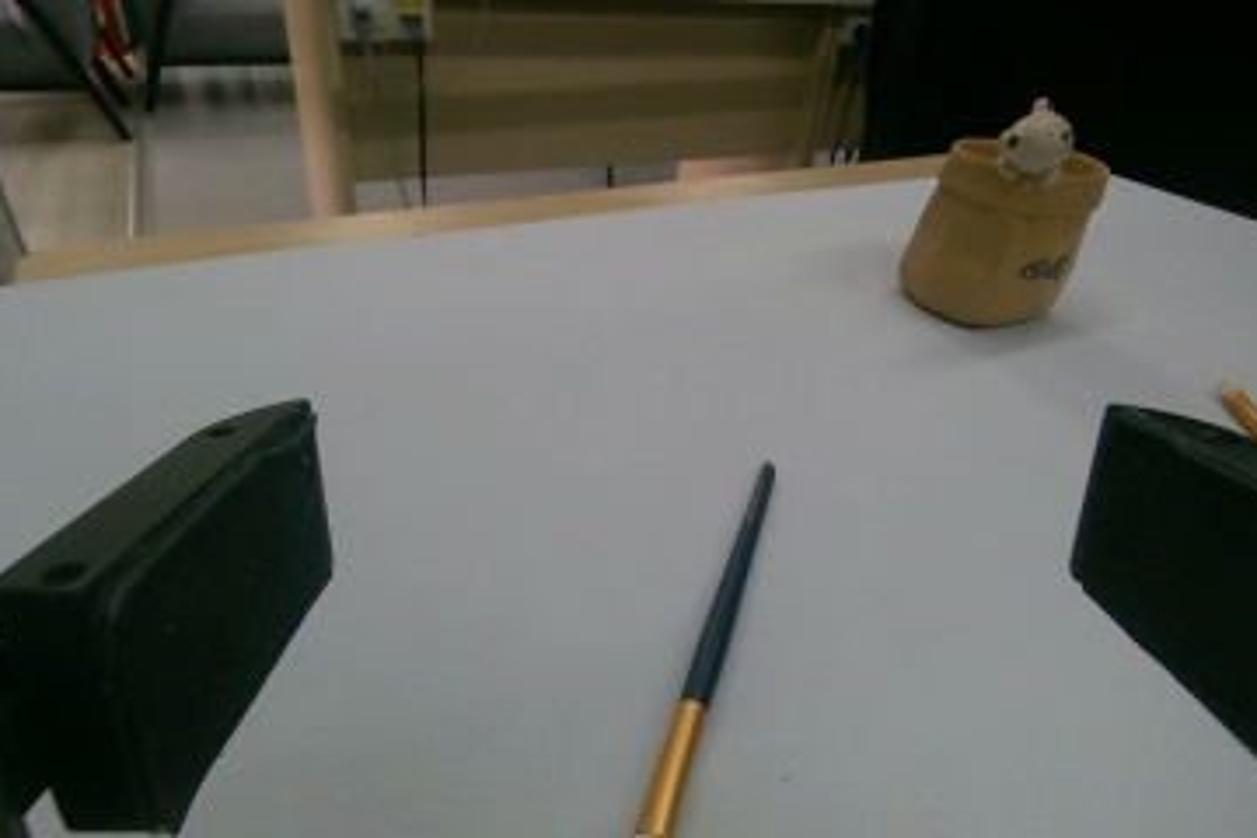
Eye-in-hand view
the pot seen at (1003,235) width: 7 centimetres
